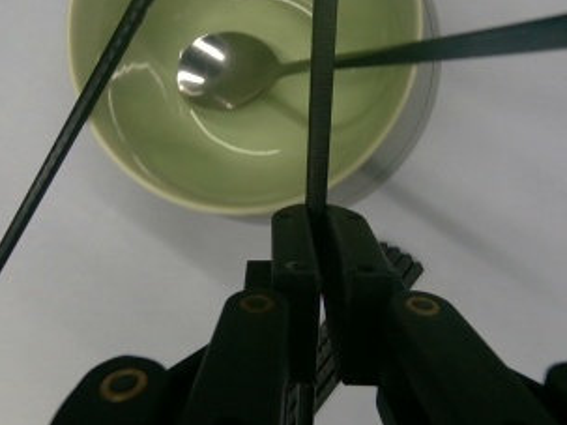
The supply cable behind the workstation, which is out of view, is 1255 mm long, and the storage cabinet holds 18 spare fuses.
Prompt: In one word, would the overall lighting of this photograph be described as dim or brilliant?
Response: Dim

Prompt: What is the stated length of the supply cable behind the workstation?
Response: The supply cable is stated to be 1255 mm long.

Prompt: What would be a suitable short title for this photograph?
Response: Black Gripper Before a Green Bowl

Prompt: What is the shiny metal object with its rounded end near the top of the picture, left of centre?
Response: A spoon

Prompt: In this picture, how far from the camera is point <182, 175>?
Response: Around 16.0 cm.

